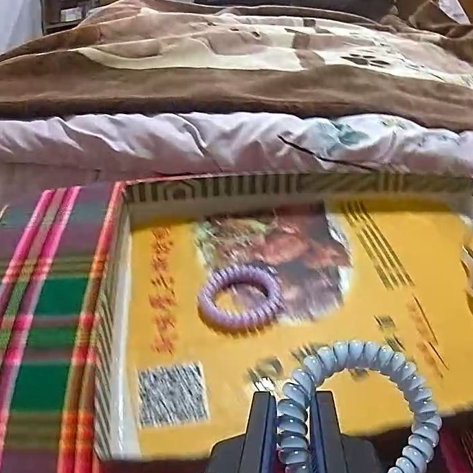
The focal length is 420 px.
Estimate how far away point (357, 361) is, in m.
0.135
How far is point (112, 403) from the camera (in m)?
0.208
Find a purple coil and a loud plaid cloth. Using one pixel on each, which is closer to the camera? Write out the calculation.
Purple coil: at (264, 313), depth ≈ 26.2 cm
Loud plaid cloth: at (4, 449), depth ≈ 18.1 cm
Depths: 18.1 < 26.2
Answer: loud plaid cloth
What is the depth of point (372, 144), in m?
0.633
